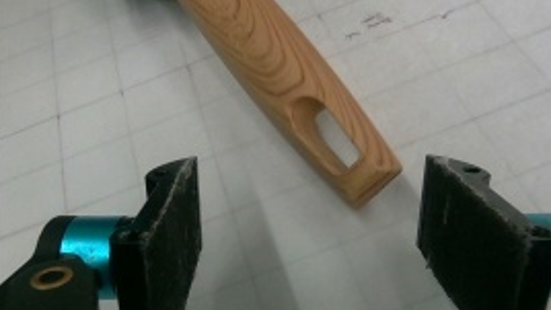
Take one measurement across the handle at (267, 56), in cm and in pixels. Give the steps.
Actual size ≈ 2.2 cm
Edges: (238, 81), (300, 31)
Size in pixels = √((300 - 238)² + (81 - 31)²) = 80 px
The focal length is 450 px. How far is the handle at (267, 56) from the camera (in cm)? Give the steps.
Depth = focal length × actual size / size in pixels = 450 × 2.2 / 80 = 12.4 cm
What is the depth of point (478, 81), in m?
0.128
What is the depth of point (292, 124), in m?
0.116
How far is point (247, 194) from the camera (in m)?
0.125
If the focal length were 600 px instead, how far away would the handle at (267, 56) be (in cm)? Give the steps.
Depth = focal length × actual size / size in pixels = 600 × 2.2 / 80 = 16.5 cm
